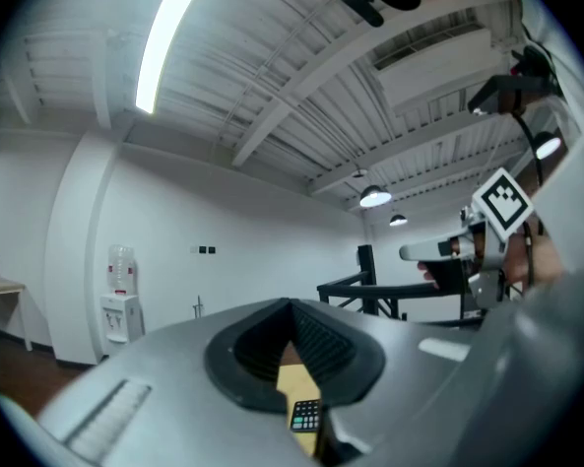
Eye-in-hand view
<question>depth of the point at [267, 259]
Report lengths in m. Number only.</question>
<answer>2.25</answer>
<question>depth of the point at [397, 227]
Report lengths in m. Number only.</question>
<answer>4.27</answer>
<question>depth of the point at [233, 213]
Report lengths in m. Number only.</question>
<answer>1.99</answer>
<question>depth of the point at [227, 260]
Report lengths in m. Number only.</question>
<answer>1.81</answer>
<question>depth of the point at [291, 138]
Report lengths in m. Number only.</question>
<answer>1.99</answer>
